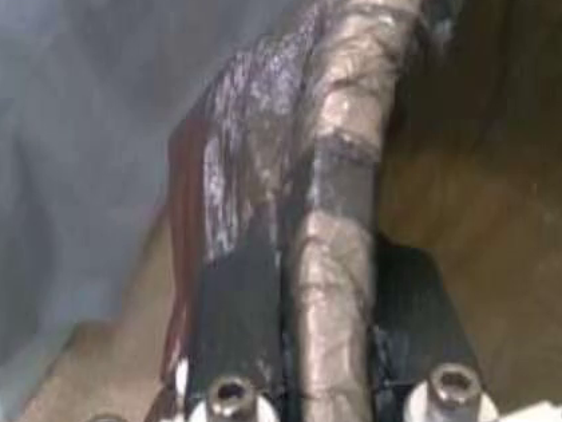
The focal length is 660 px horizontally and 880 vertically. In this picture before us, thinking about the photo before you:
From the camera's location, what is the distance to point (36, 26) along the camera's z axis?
0.349 meters

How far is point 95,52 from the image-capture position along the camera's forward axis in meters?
0.389

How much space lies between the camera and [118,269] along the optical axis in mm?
462

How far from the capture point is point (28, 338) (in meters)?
0.418

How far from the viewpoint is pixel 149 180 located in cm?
47.2

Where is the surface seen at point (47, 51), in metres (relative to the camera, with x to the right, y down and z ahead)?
(-0.128, -0.065, 0.354)

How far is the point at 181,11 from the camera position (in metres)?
0.467

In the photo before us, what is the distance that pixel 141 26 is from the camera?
0.424 meters

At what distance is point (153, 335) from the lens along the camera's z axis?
584mm

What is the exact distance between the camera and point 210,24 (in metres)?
0.508

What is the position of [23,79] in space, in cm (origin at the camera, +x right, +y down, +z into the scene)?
(-13.7, -5.2, 34.2)
